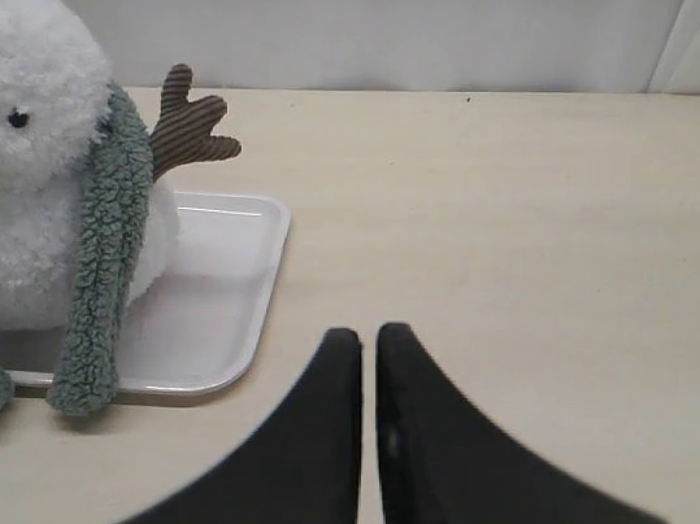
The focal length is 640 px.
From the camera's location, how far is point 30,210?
12.34 inches

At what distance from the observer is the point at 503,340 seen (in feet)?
1.281

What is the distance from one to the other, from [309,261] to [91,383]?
0.168 metres

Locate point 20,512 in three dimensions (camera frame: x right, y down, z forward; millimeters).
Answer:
(-145, 110, 290)

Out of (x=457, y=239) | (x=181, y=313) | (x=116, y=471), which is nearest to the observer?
(x=116, y=471)

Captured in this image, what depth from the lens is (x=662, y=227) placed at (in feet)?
1.630

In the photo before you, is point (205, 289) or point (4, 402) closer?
point (4, 402)

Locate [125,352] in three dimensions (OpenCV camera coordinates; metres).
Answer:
(-0.127, 0.051, 0.367)

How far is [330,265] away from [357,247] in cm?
3.0

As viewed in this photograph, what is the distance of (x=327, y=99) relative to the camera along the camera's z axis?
26.22 inches

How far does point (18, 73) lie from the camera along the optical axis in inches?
10.96

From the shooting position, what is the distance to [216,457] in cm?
31.7

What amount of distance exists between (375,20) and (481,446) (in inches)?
25.37

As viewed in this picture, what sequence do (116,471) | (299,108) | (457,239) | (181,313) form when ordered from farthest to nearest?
1. (299,108)
2. (457,239)
3. (181,313)
4. (116,471)

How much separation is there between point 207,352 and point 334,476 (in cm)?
31.2

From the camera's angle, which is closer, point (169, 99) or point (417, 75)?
point (169, 99)

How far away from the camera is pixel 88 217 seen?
31.4 cm

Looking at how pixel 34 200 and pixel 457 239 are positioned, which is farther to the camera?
pixel 457 239

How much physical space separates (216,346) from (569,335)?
21.2 centimetres

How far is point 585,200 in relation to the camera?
1.722ft

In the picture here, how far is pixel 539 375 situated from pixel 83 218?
0.259 meters

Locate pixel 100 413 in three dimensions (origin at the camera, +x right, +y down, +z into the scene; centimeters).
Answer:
(-12.8, 7.7, 33.5)

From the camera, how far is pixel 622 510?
60 millimetres
